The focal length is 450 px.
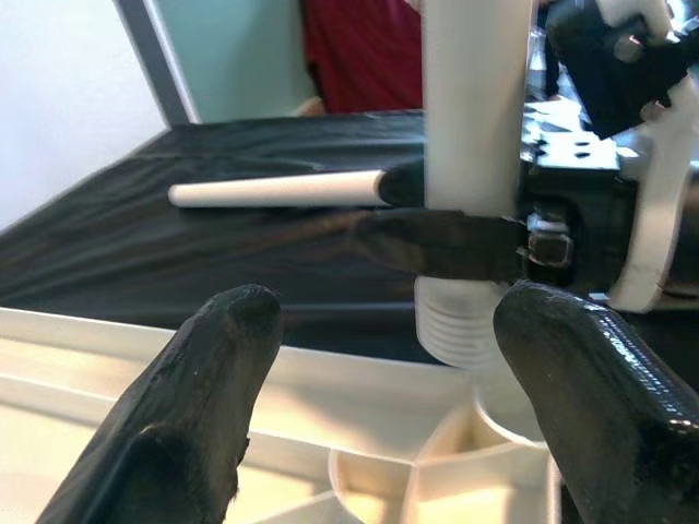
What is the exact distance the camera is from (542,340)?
0.082 m

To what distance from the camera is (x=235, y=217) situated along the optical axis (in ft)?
1.558

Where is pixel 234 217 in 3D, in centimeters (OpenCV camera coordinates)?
(-12.8, -4.5, 47.5)

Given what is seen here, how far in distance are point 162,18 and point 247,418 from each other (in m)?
1.000

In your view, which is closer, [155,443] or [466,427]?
[155,443]

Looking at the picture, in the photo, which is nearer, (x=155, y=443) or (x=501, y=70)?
(x=155, y=443)

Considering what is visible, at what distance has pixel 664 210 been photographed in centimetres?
14.3

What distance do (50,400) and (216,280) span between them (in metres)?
0.146

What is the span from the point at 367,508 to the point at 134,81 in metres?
0.826

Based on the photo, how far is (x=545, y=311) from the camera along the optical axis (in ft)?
0.268

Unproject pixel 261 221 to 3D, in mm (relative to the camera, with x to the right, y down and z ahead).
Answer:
(-95, -40, 459)

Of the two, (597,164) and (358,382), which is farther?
(358,382)

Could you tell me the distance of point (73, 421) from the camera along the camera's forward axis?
261mm

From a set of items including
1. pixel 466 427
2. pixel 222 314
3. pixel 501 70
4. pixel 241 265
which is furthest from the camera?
pixel 241 265

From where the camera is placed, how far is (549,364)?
80 millimetres

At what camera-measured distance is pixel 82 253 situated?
0.454m

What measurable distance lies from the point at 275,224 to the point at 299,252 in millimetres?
67

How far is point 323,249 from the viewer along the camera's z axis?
0.396 meters

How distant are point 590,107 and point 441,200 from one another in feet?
0.201

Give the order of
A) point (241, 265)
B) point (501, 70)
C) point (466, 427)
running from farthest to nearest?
1. point (241, 265)
2. point (466, 427)
3. point (501, 70)

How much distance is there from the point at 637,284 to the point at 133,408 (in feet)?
0.532

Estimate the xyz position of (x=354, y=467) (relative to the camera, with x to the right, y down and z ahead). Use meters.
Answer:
(0.000, 0.092, 0.194)

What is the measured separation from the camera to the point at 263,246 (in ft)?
1.368
